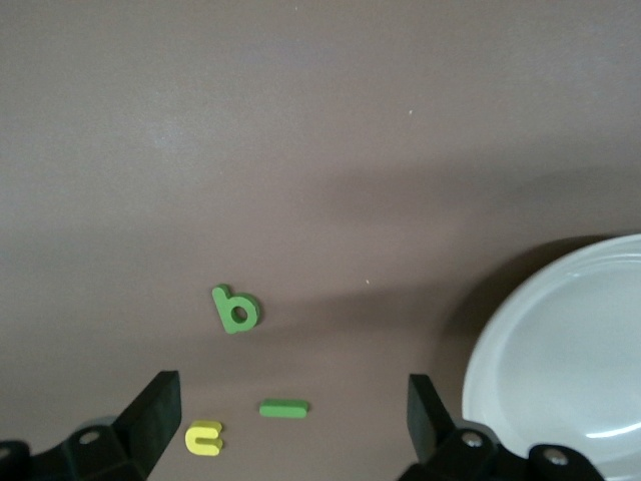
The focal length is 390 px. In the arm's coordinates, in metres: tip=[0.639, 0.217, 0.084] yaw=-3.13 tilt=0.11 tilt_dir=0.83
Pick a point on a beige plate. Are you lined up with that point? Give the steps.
Beige plate: at (481, 342)
Where the gripper would land: (315, 307)
Offset right in the picture ≈ 0.098 m
Offset up in the picture ≈ -0.010 m
Picture right, in the arm's axes = (cos(yaw), sin(yaw)) = (cos(-3.13), sin(-3.13)) = (-1.000, -0.012)
Picture up, in the arm's axes = (-sin(yaw), cos(yaw)) = (0.012, -1.000)
Move = offset right · picture right + offset up · picture up = 0.098 · (-1.000, -0.012) + (-0.010) · (0.012, -1.000) = (-0.098, 0.009) m
New position = tip + move = (0.639, 0.217) + (-0.098, 0.009) = (0.541, 0.226) m
Distance to move = √((-0.098)² + 0.009²) = 0.098 m
Lined up (within 0.02 m)? 0.098 ≥ 0.02, so no
